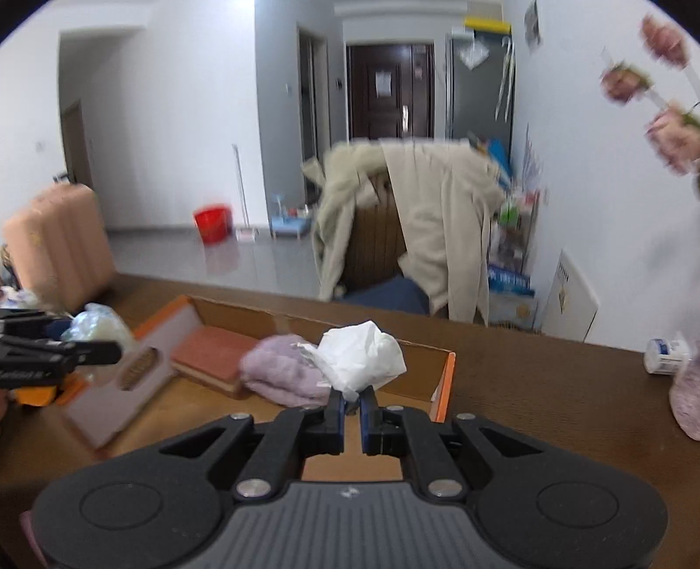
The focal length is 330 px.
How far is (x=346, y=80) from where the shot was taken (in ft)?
11.789

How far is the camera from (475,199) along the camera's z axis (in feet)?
2.512

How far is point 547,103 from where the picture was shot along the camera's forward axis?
115.1 centimetres

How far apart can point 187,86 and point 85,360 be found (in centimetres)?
309.1

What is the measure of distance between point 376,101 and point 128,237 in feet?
11.849

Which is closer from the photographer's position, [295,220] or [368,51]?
[295,220]

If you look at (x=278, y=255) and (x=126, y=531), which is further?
(x=278, y=255)

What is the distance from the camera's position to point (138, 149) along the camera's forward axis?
2.574m

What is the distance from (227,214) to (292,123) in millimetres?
1098

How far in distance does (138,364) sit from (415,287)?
67.8cm

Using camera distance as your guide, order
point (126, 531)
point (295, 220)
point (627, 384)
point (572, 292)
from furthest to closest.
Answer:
1. point (295, 220)
2. point (572, 292)
3. point (627, 384)
4. point (126, 531)

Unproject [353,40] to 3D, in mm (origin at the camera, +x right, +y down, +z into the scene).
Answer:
(20, -3681, 3197)

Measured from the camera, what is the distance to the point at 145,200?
2.927m

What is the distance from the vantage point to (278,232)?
9.120 feet

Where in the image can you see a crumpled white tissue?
(361, 355)

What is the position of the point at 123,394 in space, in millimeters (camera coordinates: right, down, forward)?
(-251, 85, 285)

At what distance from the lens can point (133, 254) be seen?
2684mm

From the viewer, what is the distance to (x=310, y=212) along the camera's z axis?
2.942 meters
